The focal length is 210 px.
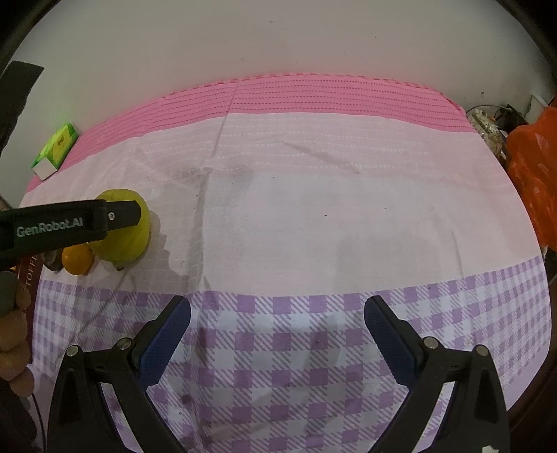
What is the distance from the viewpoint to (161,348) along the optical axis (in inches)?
2.79

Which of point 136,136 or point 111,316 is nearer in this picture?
point 111,316

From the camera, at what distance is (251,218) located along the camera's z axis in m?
0.179

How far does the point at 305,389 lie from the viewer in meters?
0.117

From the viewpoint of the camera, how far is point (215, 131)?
24.7 centimetres

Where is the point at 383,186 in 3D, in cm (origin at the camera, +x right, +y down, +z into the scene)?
(10.7, -5.0, 19.2)

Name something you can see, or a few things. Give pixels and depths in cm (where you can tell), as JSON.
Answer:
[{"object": "green fruit", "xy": [130, 240], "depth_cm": 14.1}, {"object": "orange plastic bag", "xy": [533, 174]}]

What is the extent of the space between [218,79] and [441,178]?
41.3cm

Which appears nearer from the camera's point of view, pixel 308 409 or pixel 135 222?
pixel 308 409

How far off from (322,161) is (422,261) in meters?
0.138

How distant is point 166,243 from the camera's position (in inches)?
6.83

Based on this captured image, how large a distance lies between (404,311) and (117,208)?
0.219m

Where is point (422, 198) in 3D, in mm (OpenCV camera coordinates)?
(151, -40, 184)

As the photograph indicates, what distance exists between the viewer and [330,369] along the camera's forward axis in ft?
0.402

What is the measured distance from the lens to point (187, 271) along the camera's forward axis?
0.161m

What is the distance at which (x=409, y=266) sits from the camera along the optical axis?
15.3 centimetres

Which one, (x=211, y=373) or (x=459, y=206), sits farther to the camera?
(x=459, y=206)

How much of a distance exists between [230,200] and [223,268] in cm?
6.5
